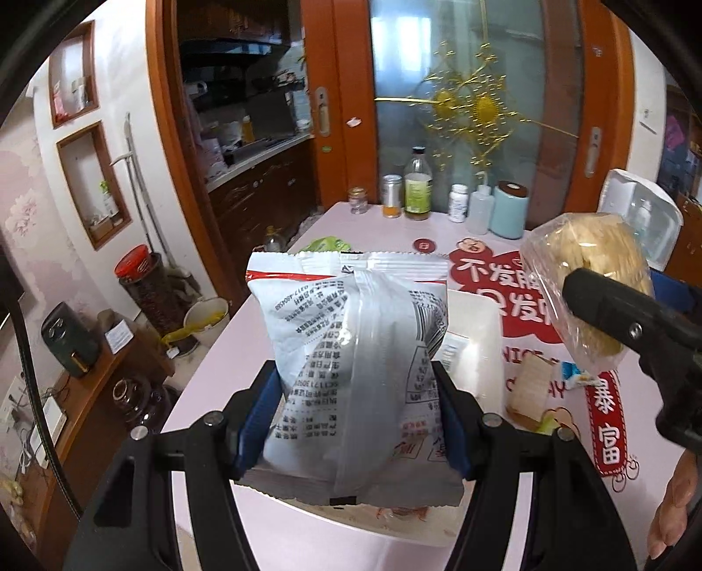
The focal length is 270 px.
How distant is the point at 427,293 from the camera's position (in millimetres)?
100

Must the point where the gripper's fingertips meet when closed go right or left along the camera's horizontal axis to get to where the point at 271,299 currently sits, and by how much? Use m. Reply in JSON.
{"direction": "left", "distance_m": 0.030}

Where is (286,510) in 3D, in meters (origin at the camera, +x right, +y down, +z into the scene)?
(-0.072, 0.244, 0.233)

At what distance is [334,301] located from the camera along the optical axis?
0.088m

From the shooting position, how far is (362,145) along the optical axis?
679 millimetres

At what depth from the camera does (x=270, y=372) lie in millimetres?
95

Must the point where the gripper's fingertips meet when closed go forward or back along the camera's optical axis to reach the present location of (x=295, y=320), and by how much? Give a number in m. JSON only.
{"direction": "back", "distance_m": 0.035}

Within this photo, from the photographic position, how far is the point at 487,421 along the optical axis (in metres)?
0.070

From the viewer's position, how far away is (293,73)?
1.621 meters

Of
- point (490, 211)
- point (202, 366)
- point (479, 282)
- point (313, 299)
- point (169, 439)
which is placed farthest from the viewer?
point (490, 211)

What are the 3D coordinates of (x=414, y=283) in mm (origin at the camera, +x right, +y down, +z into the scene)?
(27, -6, 108)

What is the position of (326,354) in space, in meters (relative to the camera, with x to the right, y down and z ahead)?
(-0.007, 0.016, 0.077)

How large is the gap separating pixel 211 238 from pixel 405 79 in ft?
3.420

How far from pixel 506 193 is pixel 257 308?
2.074ft

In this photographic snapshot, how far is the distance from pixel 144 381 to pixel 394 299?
123.1cm

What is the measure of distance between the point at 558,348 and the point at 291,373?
1.563 ft

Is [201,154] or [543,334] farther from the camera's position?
[201,154]

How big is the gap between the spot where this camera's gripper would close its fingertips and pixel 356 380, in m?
0.058

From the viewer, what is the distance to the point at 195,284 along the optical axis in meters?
1.323

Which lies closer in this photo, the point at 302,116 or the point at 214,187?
the point at 214,187

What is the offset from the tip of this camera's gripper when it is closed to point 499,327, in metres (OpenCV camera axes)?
(0.191, 0.003, 0.172)

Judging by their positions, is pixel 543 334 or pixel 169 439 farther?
pixel 543 334

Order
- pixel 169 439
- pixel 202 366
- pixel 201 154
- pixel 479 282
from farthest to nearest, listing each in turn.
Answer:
pixel 201 154
pixel 479 282
pixel 202 366
pixel 169 439

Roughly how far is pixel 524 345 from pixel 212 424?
459 millimetres

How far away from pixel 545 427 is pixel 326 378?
360 millimetres

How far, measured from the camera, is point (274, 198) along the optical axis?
167.0 cm

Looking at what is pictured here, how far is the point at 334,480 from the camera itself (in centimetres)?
7.2
